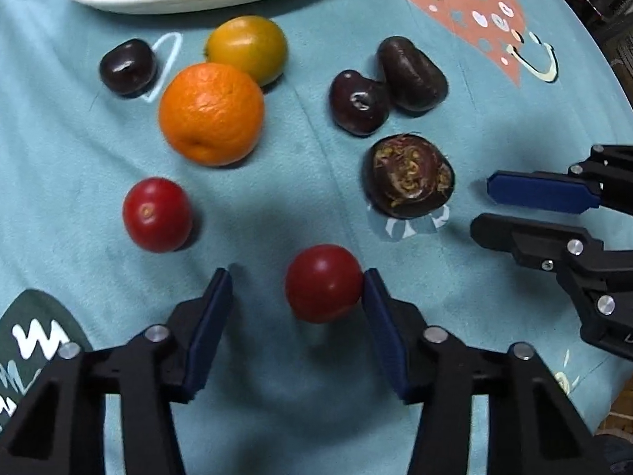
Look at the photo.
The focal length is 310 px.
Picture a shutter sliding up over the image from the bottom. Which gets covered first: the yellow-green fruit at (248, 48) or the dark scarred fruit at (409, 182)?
The dark scarred fruit.
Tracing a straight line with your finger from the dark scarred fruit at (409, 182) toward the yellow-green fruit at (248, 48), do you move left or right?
Left.
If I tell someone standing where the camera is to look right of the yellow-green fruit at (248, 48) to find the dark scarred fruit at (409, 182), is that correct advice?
Yes.
